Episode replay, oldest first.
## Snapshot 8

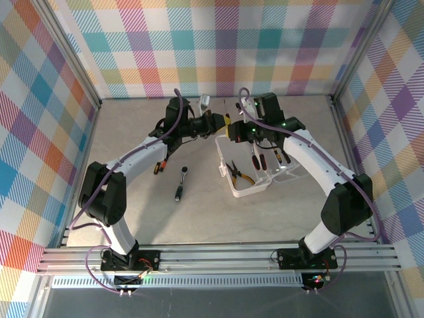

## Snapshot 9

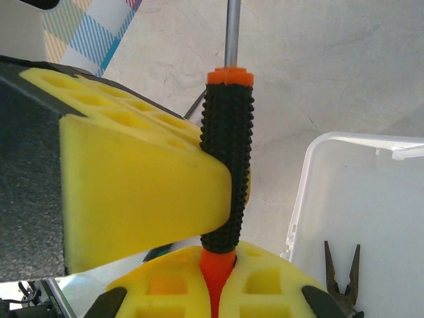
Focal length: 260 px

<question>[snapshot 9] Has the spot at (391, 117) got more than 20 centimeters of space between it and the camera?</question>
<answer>Yes</answer>
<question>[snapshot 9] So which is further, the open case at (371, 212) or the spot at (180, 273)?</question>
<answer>open case at (371, 212)</answer>
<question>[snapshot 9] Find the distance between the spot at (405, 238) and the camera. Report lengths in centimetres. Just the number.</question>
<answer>24.2</answer>
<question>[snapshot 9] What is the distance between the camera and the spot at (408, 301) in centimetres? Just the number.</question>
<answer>22.9</answer>
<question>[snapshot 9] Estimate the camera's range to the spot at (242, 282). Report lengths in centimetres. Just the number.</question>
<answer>6.8</answer>
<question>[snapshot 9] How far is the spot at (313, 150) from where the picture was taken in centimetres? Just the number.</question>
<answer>24.2</answer>
